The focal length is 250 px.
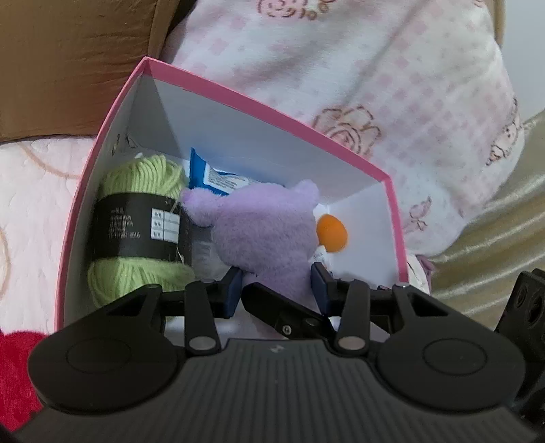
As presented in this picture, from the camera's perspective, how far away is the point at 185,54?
18.8cm

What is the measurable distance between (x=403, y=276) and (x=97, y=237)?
275 millimetres

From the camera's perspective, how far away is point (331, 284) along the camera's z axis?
0.113 meters

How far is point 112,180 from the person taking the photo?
0.147 metres

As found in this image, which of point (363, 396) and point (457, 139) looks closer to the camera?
point (363, 396)

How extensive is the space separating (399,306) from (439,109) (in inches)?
10.93

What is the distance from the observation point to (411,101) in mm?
235

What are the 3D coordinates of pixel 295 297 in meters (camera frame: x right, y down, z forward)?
(0.012, 0.050, 0.141)

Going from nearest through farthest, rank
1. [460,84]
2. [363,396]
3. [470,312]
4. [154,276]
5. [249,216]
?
1. [363,396]
2. [154,276]
3. [249,216]
4. [460,84]
5. [470,312]

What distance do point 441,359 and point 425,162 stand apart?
332 mm

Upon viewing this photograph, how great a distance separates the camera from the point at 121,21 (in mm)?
118

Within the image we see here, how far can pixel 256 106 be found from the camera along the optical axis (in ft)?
0.609

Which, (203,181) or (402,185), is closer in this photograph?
(203,181)

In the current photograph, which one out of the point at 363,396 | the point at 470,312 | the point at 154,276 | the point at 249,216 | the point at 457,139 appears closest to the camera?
the point at 363,396

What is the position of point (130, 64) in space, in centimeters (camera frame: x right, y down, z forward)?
(-11.4, -11.4, 15.2)

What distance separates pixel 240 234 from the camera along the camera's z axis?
15.2 cm

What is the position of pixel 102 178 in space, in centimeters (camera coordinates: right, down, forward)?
(-11.8, -2.2, 14.3)

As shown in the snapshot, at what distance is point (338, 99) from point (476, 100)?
20.7 centimetres

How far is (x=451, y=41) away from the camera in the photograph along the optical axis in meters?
0.174

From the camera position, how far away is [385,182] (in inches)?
11.23

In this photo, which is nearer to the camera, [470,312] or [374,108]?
[374,108]

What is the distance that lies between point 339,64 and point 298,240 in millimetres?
161

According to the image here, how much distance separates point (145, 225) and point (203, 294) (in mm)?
75
